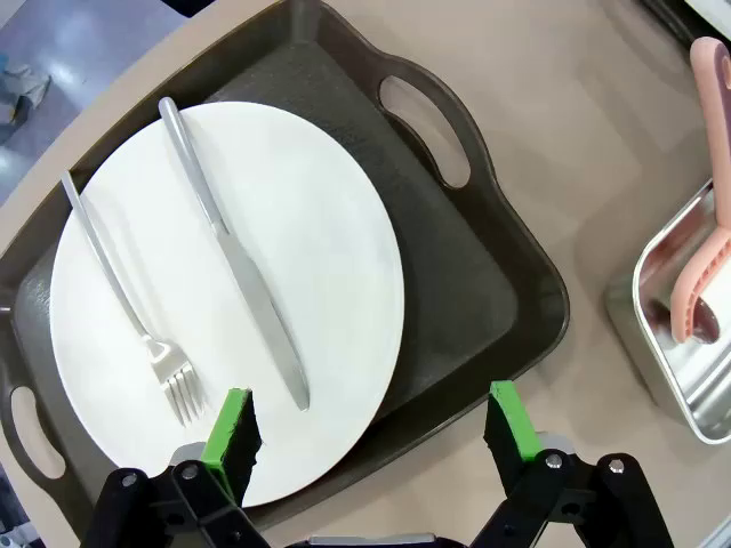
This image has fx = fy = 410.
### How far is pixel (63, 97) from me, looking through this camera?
1.340 m

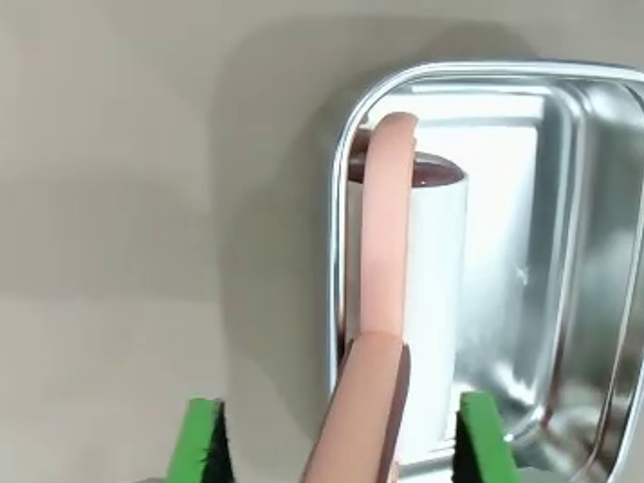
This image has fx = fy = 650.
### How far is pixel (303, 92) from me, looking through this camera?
0.221 m

